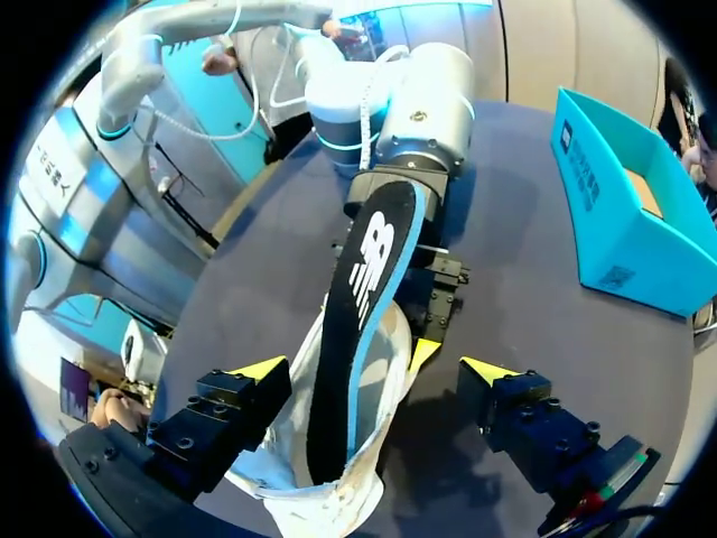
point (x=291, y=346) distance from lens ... 28cm
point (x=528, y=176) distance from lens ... 32cm
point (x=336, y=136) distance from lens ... 27cm
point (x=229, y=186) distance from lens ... 197cm
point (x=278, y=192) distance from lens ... 46cm
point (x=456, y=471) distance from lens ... 16cm
